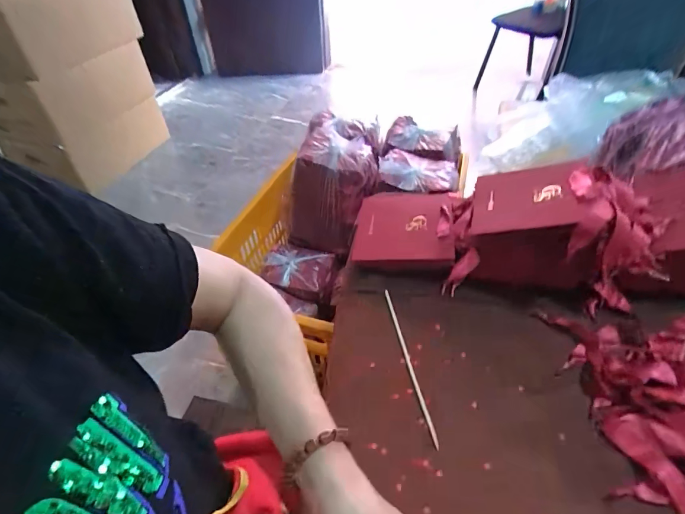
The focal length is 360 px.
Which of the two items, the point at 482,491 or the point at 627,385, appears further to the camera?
the point at 627,385

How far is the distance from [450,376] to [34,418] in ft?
1.18

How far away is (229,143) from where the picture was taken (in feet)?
7.06

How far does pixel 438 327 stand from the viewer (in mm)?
442

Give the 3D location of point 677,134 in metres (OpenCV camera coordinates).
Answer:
(0.560, -0.206, 0.598)

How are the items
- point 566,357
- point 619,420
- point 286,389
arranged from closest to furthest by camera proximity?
point 286,389 → point 619,420 → point 566,357

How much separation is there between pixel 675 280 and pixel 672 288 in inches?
0.46

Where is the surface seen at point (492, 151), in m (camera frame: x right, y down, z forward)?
(0.337, -0.236, 0.804)

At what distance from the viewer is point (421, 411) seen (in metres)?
0.37

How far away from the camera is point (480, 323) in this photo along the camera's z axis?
443mm

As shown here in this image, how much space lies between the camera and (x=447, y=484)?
329 mm

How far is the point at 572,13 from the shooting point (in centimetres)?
98.9

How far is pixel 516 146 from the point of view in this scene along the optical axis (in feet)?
2.53

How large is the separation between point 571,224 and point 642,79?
0.80m

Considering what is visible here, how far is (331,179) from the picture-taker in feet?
2.65

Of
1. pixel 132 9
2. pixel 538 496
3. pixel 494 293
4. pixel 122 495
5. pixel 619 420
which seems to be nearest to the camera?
pixel 122 495

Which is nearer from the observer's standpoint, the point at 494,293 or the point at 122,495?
the point at 122,495

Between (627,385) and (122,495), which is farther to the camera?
(627,385)

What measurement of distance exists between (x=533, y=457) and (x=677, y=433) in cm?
12.8

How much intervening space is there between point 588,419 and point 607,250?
188mm

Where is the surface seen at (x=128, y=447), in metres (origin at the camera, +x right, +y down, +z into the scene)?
(-0.102, 0.091, 0.171)

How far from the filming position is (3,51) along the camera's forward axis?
4.431 feet

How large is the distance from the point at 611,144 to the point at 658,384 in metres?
0.57
